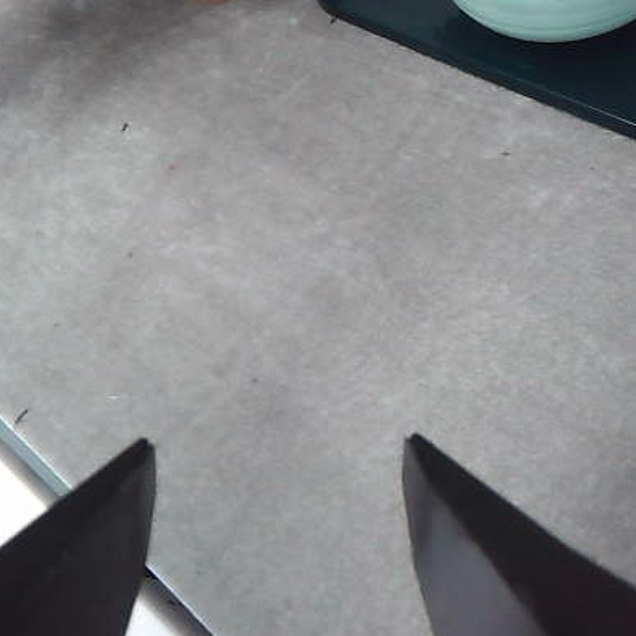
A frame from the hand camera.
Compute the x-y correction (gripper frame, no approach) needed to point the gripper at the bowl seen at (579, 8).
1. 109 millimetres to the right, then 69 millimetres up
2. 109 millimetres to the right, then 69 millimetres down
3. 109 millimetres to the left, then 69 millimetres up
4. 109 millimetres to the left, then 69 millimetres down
1
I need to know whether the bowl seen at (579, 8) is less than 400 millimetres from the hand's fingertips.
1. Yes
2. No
1
